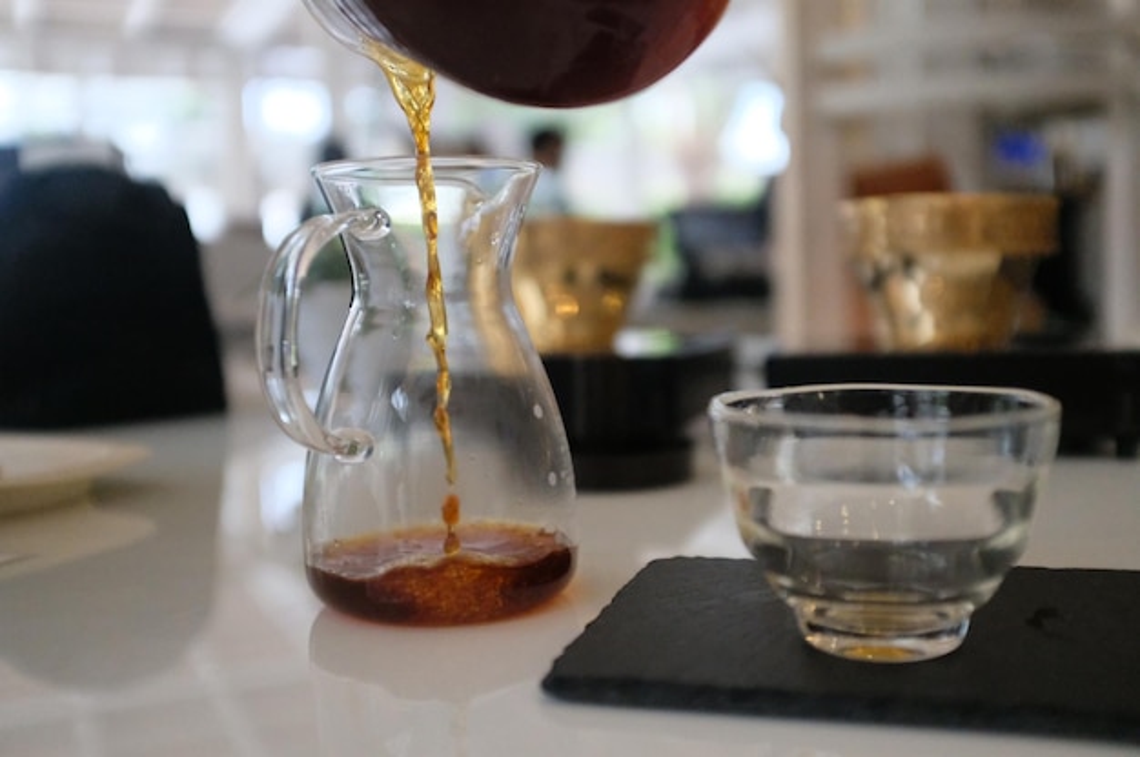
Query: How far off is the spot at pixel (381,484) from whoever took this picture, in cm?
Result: Its depth is about 59.5 centimetres.
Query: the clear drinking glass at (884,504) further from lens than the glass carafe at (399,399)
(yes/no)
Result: No
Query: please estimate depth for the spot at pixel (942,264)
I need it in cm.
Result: 87.8 centimetres.
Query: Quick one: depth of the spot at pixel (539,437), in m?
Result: It's about 0.609 metres away.
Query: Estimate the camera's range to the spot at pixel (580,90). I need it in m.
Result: Approximately 0.580 metres.
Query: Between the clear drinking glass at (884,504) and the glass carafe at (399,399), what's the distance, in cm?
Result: Looks like 17.2 centimetres.
